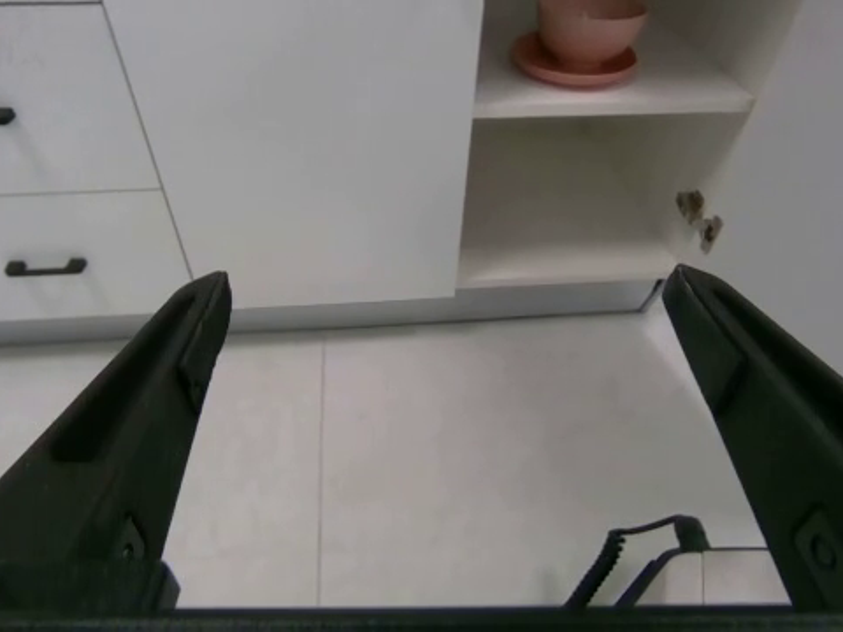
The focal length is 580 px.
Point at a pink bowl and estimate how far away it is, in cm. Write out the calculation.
Location: (590, 28)
Endpoints: (540, 35), (636, 35)
Size in the image = 636 - 540 = 96 px
Real size ≈ 12.1 cm
Depth = focal length × real size / size in the image = 580 × 12.1 / 96 = 73.1 cm
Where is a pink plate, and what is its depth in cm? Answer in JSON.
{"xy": [536, 62], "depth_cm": 76.0}
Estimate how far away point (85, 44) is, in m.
0.59
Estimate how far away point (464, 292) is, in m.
0.94
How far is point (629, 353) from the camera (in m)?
0.95
